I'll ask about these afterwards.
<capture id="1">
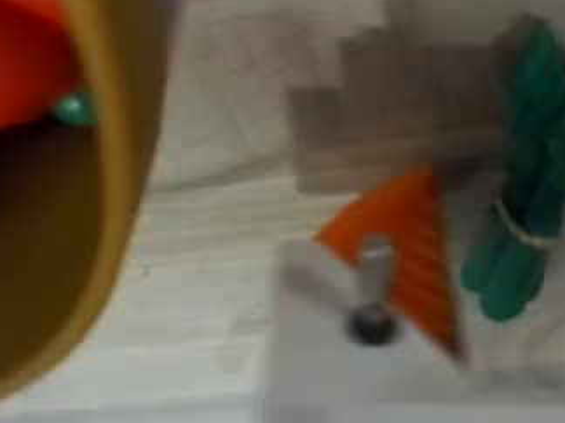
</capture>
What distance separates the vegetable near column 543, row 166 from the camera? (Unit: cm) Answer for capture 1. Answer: 16.5
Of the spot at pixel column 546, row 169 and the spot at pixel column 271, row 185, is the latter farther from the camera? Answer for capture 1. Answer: yes
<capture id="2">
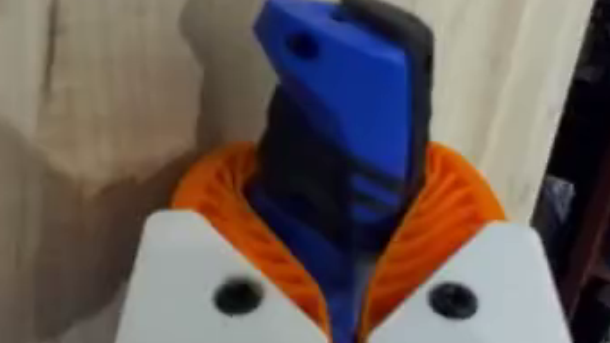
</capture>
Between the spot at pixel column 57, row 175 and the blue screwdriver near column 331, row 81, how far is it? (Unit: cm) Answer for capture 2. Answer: 7.1
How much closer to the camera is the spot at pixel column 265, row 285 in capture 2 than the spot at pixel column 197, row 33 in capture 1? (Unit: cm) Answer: 3.1
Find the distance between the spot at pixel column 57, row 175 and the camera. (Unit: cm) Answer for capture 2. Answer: 16.2
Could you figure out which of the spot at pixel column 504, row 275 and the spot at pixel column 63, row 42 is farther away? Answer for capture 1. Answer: spot at pixel column 504, row 275
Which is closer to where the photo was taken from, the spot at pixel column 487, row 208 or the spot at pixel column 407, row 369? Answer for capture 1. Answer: spot at pixel column 407, row 369
